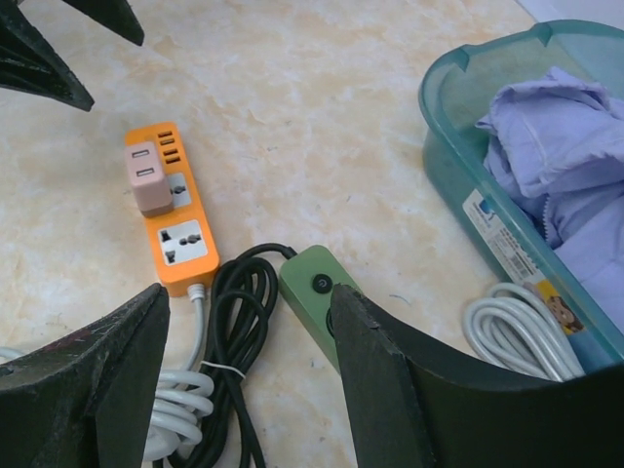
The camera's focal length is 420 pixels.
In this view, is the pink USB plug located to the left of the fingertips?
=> Yes.
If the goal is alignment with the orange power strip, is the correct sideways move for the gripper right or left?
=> left
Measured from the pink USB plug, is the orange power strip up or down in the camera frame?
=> down
